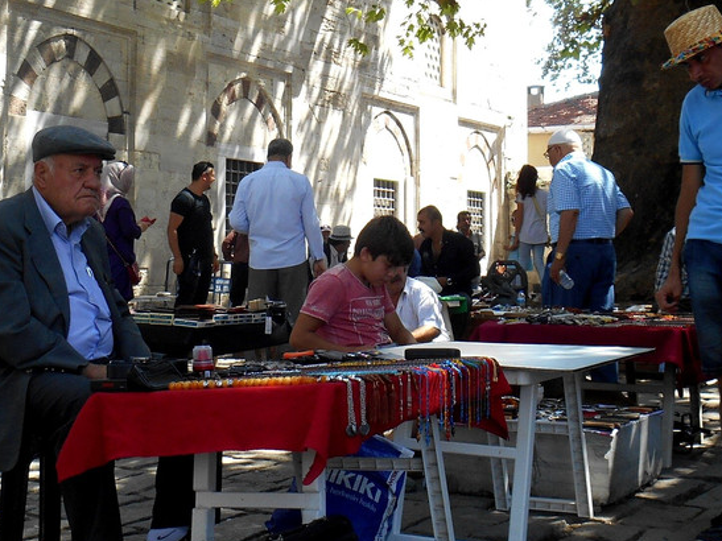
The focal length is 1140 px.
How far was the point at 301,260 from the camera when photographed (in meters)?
8.66

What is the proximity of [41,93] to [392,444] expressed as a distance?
38.0 ft

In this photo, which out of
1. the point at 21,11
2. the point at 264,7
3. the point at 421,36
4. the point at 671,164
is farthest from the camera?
the point at 264,7

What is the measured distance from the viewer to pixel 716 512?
491 cm

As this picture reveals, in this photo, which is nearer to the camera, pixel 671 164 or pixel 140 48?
pixel 671 164

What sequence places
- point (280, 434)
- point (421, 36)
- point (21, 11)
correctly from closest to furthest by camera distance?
point (280, 434) → point (421, 36) → point (21, 11)

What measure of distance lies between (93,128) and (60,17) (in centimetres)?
148

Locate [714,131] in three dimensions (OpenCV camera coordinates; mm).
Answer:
(1396, -550, 4466)

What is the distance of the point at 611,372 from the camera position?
6.83 m

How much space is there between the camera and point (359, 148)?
20.9 meters

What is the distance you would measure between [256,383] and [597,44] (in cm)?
951

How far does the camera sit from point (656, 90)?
9.64 m

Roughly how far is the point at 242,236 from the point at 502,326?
518 centimetres

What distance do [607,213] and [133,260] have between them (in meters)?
4.30

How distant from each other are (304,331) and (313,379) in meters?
1.20

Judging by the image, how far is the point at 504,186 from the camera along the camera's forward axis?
1017 inches

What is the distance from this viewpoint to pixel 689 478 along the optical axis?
18.7ft

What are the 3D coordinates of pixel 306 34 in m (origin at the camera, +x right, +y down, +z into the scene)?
(-0.92, -4.03, 19.42)

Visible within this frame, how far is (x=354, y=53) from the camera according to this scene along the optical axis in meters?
20.7

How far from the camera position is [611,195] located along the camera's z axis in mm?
7638

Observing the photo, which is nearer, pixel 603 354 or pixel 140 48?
pixel 603 354

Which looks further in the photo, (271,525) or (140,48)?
(140,48)

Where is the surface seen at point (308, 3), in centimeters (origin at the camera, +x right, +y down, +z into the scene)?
(-90, -457, 1943)
